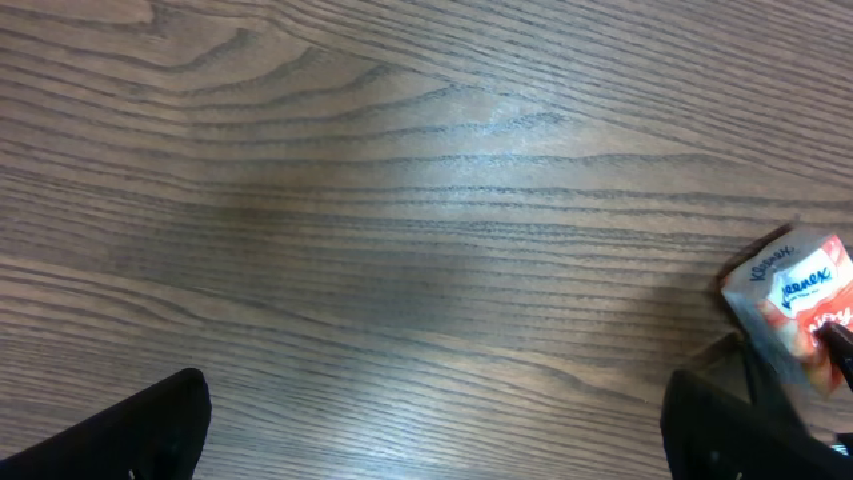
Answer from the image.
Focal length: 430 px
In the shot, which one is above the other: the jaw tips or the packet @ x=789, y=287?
the packet @ x=789, y=287

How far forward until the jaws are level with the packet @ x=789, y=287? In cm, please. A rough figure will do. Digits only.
10

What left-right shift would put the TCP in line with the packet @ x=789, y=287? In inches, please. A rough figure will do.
right by 7

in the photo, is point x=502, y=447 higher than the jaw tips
no

